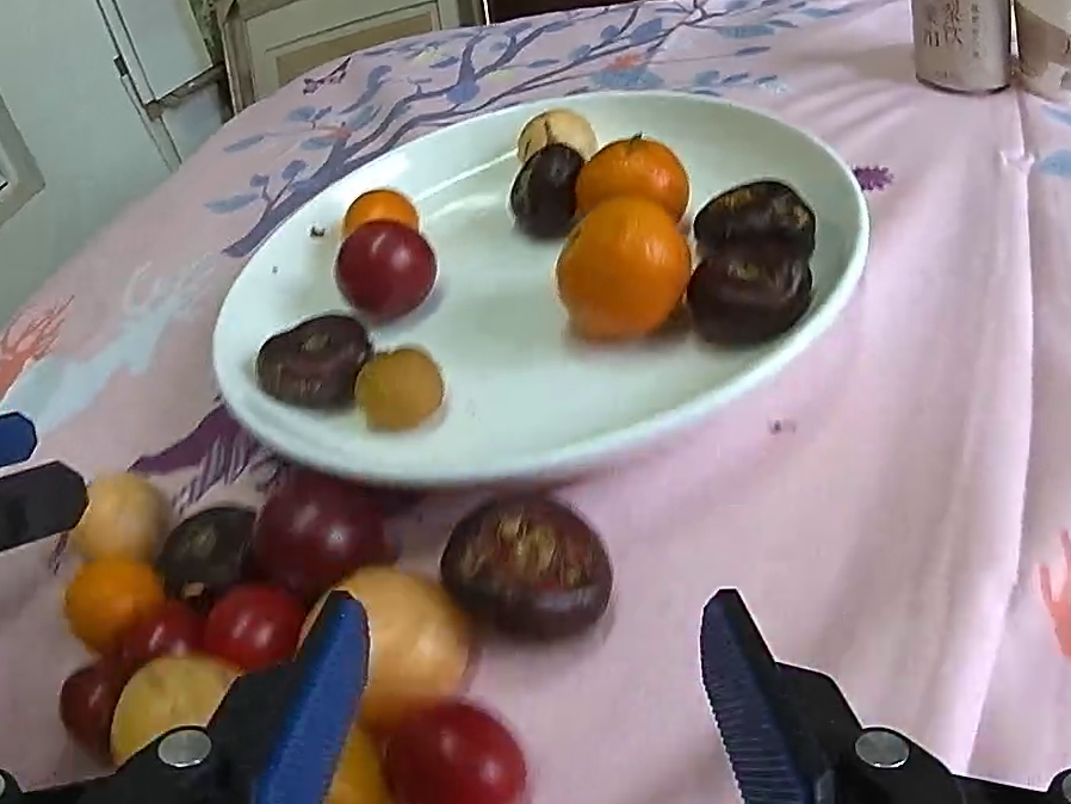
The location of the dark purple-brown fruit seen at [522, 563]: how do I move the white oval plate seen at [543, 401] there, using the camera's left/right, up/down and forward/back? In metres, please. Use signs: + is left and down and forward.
[0.01, 0.04, -0.07]
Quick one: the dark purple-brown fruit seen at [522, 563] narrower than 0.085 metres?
yep
